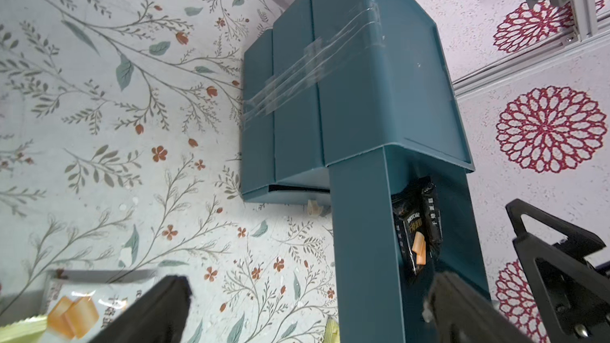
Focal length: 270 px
How do I reposition the tool tip sideways and up or down so it's aimed at the teal drawer @ (352, 85)? Right 30 mm and up 18 mm.
How much farther forward along the tool axis is the teal drawer @ (352, 85) than the fingertips? 168 mm.
